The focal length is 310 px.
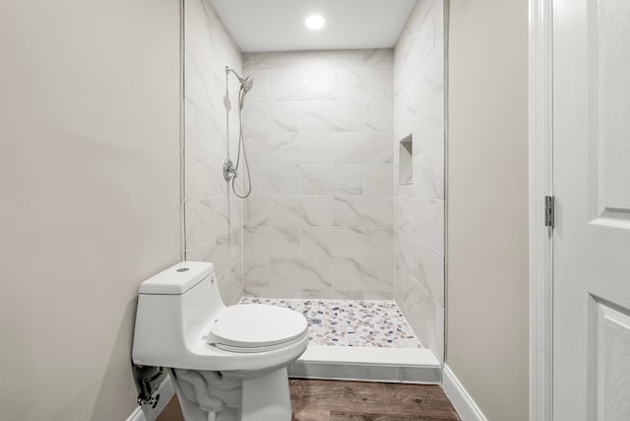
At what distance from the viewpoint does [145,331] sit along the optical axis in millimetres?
1283

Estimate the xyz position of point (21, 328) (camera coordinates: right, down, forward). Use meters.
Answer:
(-0.78, 0.31, 0.82)

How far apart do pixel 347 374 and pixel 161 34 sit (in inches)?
80.9

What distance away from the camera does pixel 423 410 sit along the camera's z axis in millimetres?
1528

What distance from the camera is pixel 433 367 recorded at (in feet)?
5.71

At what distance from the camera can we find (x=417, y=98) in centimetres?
206

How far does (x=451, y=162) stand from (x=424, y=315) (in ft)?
3.20

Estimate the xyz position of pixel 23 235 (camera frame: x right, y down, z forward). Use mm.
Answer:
(-781, 66, 829)

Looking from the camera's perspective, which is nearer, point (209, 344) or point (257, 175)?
point (209, 344)

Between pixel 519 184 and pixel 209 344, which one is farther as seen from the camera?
pixel 209 344

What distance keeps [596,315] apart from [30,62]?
163 centimetres

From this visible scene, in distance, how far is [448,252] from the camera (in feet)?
5.41

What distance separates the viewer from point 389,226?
9.11 feet

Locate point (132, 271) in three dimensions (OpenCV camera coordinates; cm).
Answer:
(-76, 25, 129)

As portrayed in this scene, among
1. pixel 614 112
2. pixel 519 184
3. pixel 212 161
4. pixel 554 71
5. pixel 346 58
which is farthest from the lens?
pixel 346 58

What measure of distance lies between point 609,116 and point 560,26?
1.08ft

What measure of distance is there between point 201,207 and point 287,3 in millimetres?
1482

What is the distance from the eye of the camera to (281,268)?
2.86 meters

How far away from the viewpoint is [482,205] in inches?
51.0

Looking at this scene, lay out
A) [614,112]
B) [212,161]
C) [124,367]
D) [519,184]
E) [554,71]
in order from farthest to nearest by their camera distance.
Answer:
1. [212,161]
2. [124,367]
3. [519,184]
4. [554,71]
5. [614,112]

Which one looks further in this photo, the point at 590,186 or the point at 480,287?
the point at 480,287

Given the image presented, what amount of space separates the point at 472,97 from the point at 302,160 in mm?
1620

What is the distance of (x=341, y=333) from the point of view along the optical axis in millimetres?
2174
